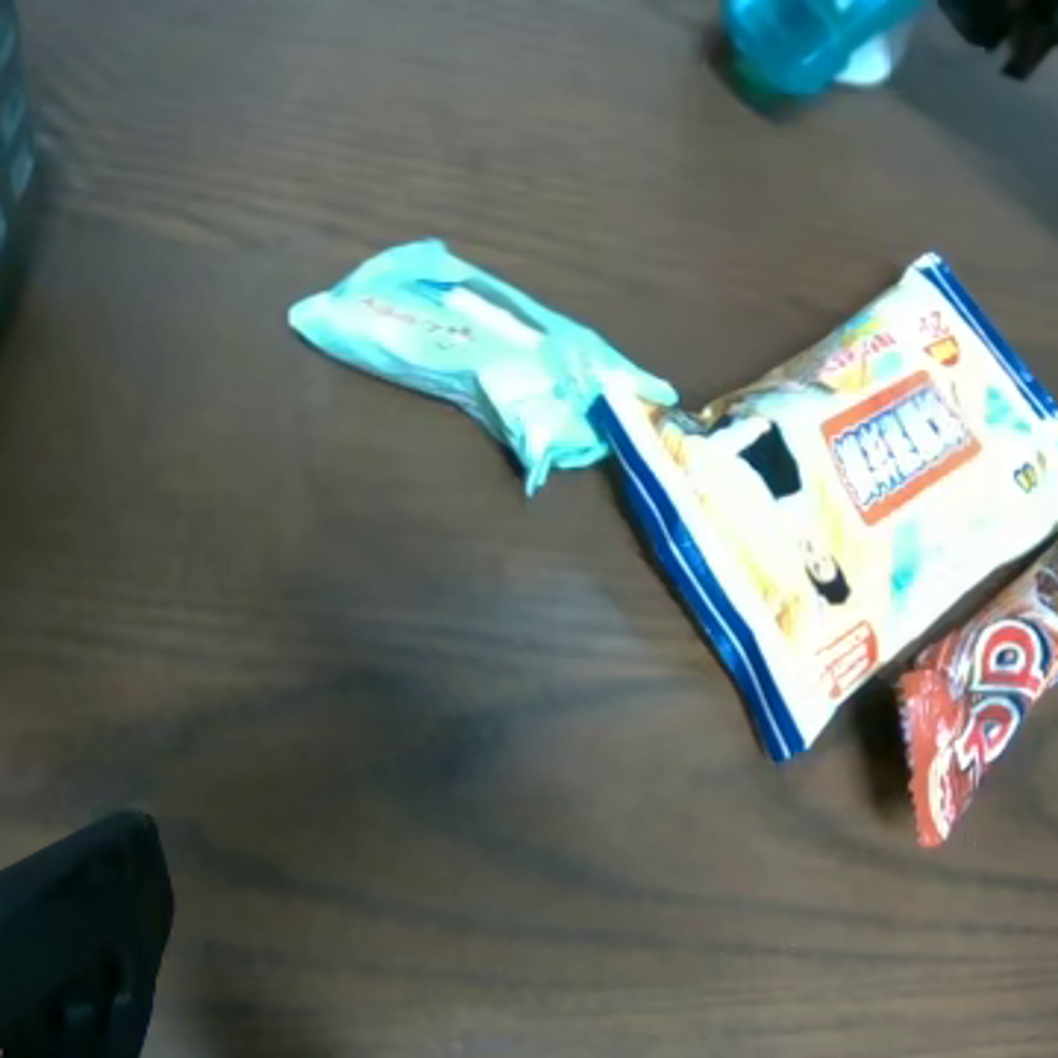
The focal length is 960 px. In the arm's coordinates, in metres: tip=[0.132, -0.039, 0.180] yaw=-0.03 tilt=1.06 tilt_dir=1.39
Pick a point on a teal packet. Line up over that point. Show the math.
Teal packet: at (421, 318)
Spot straight below the gripper: (416, 1047)
Error right in the image ≈ -0.031 m
Error up in the image ≈ 0.227 m
Image right, in the arm's axes = (cos(yaw), sin(yaw)) = (cos(-0.03), sin(-0.03)) = (1.000, -0.030)
Image up, in the arm's axes = (-sin(yaw), cos(yaw)) = (0.030, 1.000)
Move = error right × image right + error up × image up = -0.031 × (1.000, -0.030) + 0.227 × (0.030, 1.000) = (-0.024, 0.228) m
Goal = tip + move = (0.132, -0.039) + (-0.024, 0.228) = (0.108, 0.189) m
Length of the move = √((-0.024)² + 0.228²) = 0.229 m
Lined up before moving (within 0.02 m)? 0.229 ≥ 0.02, so no
